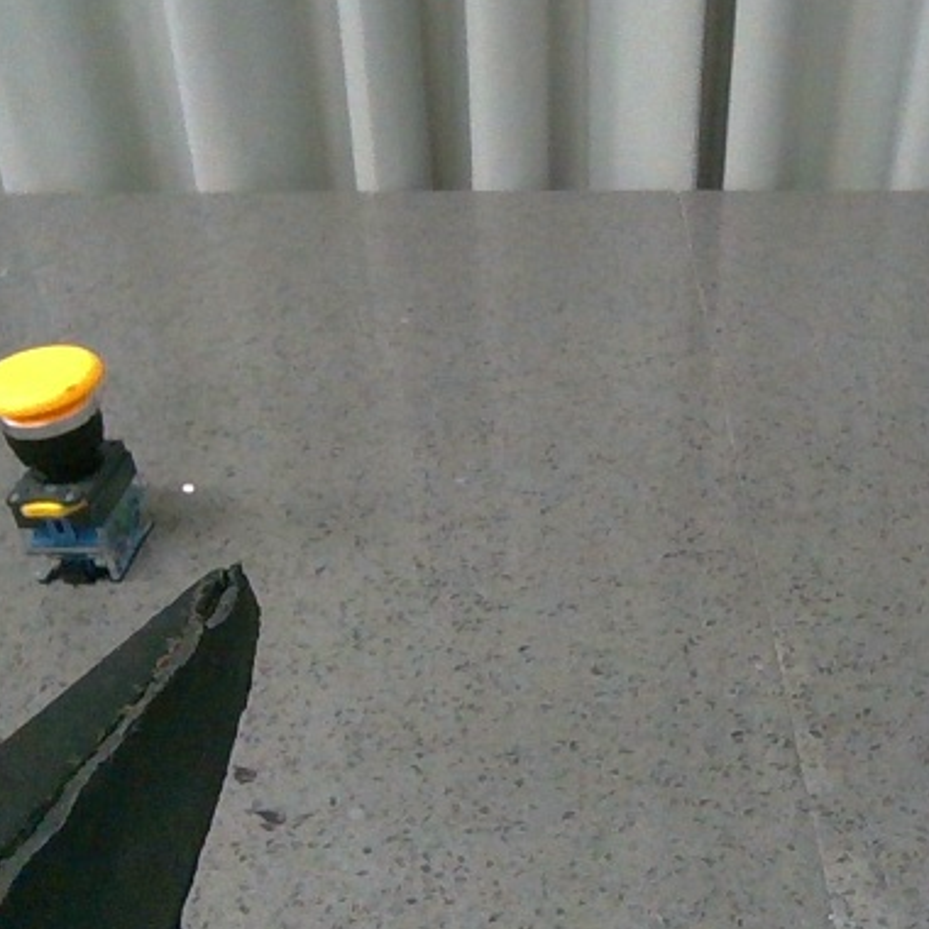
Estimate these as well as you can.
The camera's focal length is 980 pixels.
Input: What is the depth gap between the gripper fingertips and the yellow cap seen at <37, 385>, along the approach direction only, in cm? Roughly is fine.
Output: The approach depth from the fingertips to the yellow cap seen at <37, 385> is about 18 cm.
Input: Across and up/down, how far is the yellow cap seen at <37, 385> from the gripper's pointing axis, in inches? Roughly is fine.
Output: The in-plane displacement from the gripper axis to the yellow cap seen at <37, 385> amounts to 6 in left and 3 in down.
